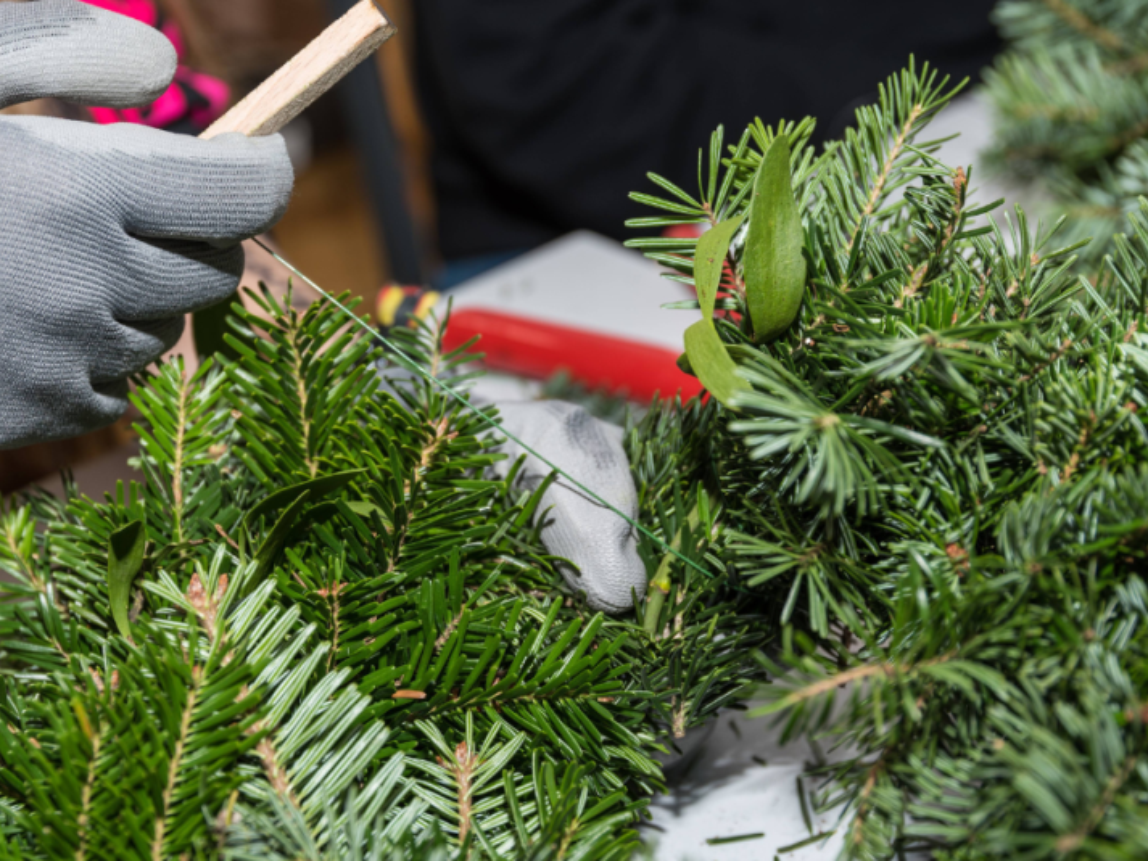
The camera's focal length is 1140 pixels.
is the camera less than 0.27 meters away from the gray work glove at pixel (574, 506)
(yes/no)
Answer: no
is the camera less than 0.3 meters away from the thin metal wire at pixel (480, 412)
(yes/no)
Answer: no
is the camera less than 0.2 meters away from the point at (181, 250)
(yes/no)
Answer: no
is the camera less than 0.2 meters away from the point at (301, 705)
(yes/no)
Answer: no
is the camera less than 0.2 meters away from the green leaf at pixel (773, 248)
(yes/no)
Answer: no
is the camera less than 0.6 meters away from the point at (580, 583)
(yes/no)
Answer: yes
